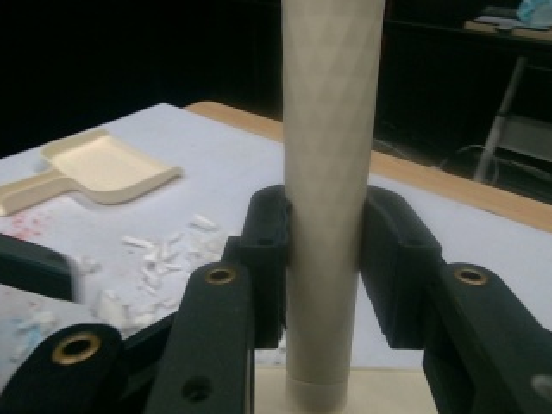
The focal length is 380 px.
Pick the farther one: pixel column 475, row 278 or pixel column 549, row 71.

pixel column 549, row 71

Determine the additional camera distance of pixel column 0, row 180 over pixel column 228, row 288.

389 mm

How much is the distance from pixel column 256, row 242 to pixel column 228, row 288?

12 mm

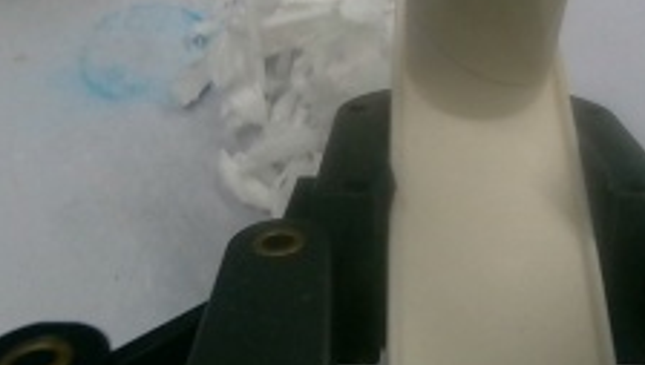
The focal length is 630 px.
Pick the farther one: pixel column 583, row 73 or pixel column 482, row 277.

pixel column 583, row 73

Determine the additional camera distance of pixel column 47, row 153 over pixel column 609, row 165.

125 mm

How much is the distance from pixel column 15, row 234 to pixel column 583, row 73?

195 mm

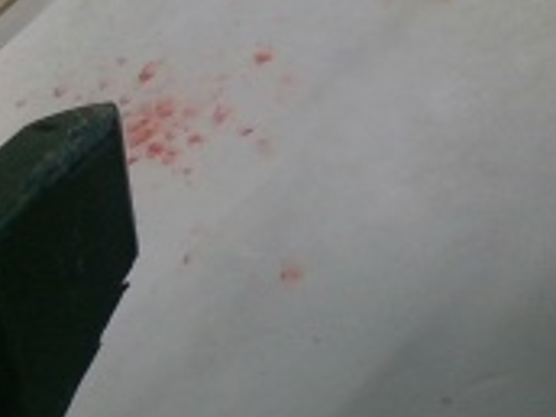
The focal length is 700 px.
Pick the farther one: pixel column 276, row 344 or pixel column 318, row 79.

pixel column 318, row 79

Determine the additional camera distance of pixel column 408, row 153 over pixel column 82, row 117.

40 mm

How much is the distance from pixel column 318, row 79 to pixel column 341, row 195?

32 mm

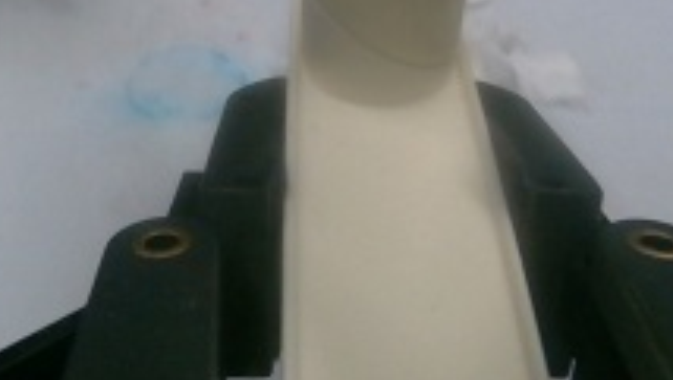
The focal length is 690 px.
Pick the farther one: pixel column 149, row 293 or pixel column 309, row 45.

pixel column 309, row 45

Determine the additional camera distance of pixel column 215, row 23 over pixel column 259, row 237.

219 mm

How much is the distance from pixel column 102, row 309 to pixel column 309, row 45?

49 mm

